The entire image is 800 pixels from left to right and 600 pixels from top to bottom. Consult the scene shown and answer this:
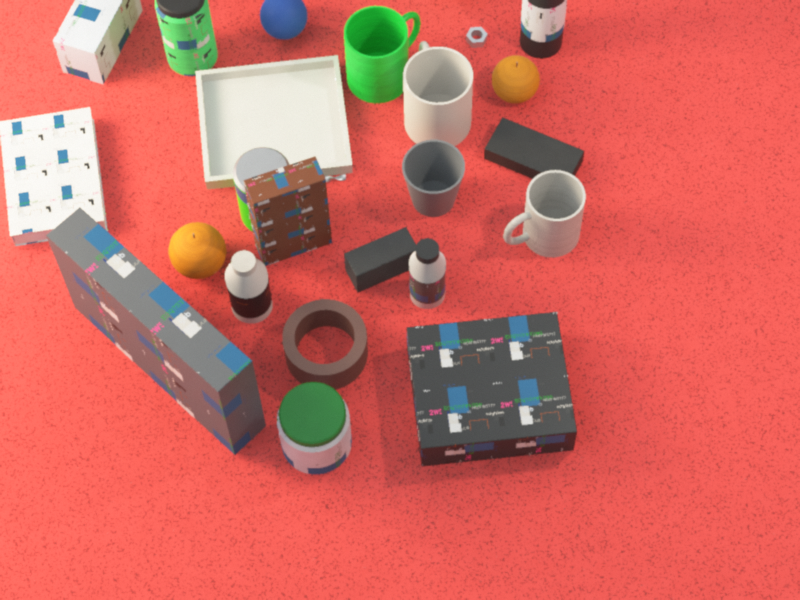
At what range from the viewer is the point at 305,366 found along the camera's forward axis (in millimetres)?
2166

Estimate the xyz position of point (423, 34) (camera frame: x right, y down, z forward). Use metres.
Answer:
(0.033, -0.374, 2.451)

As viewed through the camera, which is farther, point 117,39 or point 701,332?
point 117,39

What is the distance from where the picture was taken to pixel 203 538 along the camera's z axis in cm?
211.6

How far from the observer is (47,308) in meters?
2.263

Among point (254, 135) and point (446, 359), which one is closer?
point (446, 359)

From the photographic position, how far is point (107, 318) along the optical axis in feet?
7.082

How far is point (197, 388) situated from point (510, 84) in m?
0.625

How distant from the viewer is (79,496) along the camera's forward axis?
214.4cm

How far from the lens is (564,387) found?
7.003ft

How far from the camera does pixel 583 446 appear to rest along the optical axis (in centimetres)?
216.4

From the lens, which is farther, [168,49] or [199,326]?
[168,49]

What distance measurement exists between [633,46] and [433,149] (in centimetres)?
35.7

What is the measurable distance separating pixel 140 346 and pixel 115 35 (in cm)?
51.1

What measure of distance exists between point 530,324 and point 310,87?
19.40 inches

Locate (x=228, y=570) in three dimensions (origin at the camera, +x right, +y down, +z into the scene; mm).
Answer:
(-206, 326, 2098)

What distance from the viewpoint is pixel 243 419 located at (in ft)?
6.915
